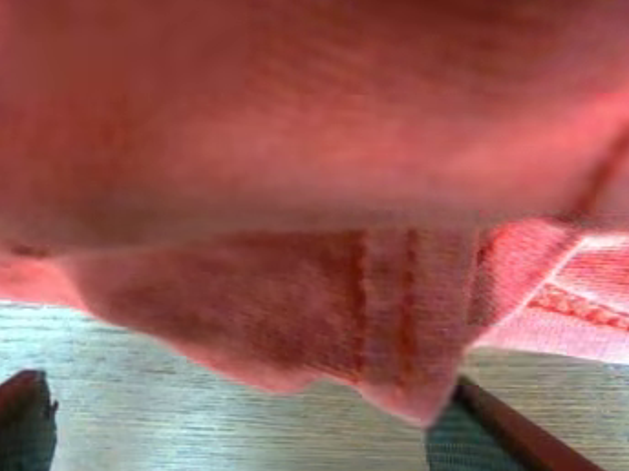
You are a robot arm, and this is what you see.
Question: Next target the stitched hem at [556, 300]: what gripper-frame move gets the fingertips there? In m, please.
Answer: 0.046 meters to the right, 0.020 meters up and 0.000 meters back

